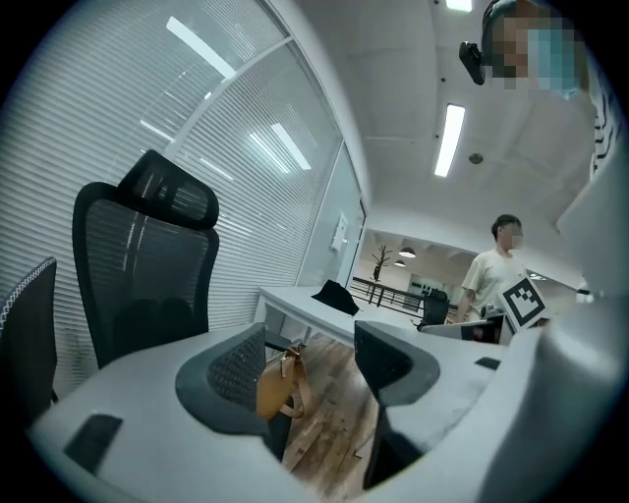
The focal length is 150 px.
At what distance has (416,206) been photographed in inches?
115.17

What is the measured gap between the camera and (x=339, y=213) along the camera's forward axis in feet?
5.908

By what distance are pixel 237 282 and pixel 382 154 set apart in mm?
3326

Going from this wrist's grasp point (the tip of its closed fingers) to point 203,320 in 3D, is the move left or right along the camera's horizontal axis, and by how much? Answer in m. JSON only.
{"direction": "left", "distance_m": 0.457}

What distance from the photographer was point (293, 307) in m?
0.751

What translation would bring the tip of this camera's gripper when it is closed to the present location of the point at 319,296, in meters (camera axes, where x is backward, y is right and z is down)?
(-0.981, 0.034, 0.283)

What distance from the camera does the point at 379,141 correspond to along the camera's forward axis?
222.3 cm

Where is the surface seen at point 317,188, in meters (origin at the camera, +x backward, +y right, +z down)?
(-1.255, 0.032, -0.566)

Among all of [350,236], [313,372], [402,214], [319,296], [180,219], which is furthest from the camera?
[402,214]

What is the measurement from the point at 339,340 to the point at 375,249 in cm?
365.0

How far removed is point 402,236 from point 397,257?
4.784 ft

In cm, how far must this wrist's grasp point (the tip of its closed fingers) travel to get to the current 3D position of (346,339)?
62.7

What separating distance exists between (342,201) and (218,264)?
1.577 metres

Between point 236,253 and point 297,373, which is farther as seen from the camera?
point 236,253

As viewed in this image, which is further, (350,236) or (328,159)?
(350,236)

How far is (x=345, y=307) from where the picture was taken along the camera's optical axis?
96.3cm

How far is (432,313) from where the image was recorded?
2.116 metres

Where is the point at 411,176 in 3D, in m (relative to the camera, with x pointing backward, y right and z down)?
(-2.855, 2.239, -1.748)

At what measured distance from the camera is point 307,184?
1.109 m

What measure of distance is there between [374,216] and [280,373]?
351.6 cm

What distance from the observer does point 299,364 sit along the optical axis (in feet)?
1.342

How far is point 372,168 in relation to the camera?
106.23 inches

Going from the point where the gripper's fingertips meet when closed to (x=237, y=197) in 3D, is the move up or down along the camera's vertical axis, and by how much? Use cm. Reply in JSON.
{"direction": "up", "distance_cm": 31.6}

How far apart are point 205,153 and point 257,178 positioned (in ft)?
0.973

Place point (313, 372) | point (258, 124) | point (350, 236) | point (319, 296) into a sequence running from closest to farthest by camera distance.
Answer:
point (258, 124)
point (319, 296)
point (313, 372)
point (350, 236)

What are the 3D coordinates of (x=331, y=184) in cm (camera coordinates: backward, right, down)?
(-145.0, 18.0, -70.1)
